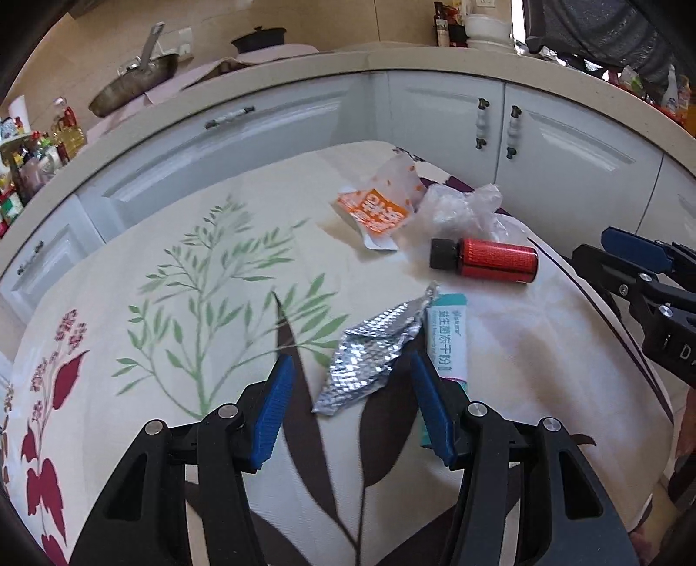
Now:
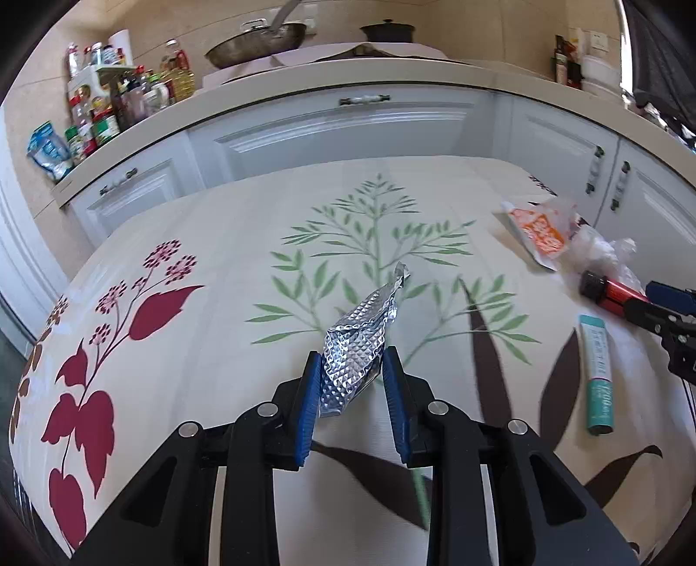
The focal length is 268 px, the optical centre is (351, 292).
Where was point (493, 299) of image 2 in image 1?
[307, 306]
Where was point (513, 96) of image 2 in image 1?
[388, 72]
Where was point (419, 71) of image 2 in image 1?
[282, 73]
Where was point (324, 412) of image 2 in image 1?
hidden
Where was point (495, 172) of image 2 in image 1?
[352, 156]
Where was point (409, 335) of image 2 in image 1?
[218, 365]
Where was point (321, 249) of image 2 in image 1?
[162, 294]
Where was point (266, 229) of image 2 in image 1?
[130, 283]
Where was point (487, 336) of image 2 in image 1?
[295, 351]
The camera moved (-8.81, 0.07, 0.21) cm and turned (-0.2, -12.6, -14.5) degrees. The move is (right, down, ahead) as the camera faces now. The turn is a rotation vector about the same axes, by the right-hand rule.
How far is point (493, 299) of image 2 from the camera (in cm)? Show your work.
In image 1: (307, 306)
Lens distortion: too large to triangulate
Estimated depth ≈ 16.1 cm
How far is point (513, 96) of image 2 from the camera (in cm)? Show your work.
In image 1: (388, 72)
Lens distortion: too large to triangulate
Estimated depth ≈ 48.3 cm
